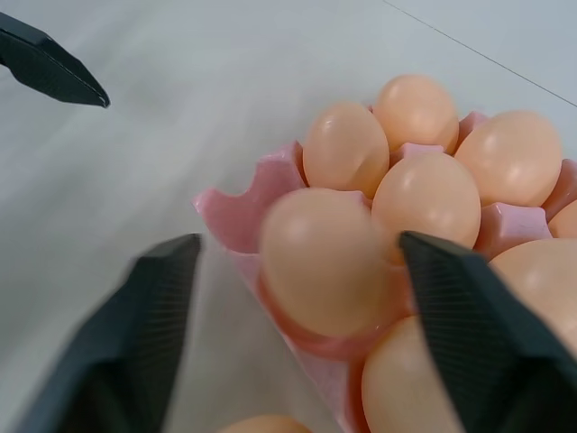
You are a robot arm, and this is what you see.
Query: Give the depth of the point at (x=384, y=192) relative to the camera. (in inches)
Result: around 4.7 inches
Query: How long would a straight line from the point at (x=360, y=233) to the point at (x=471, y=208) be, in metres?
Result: around 0.038 metres
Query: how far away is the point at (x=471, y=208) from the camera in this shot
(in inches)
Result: around 4.4 inches
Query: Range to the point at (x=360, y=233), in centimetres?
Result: around 10.3 centimetres
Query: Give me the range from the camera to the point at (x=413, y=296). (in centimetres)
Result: around 9.0 centimetres
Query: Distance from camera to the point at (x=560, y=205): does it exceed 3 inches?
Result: yes
